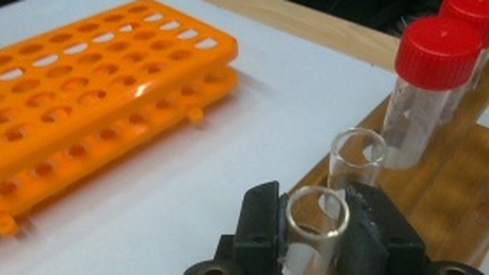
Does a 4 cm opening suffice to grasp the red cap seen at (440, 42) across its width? yes
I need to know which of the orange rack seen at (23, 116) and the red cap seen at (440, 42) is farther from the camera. the orange rack
